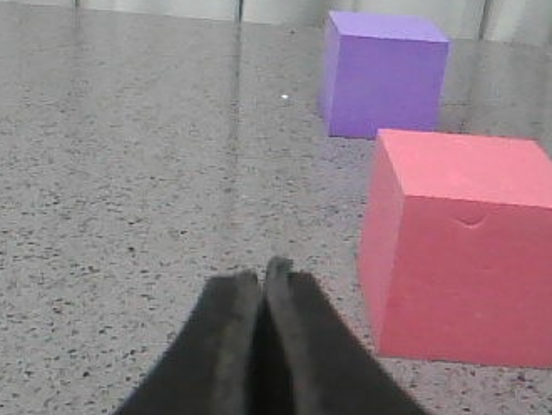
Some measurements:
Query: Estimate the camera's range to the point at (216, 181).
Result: 397mm.
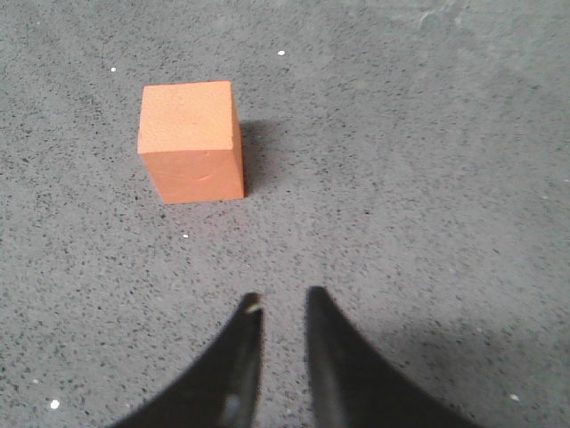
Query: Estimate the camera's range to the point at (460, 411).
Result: 251mm.
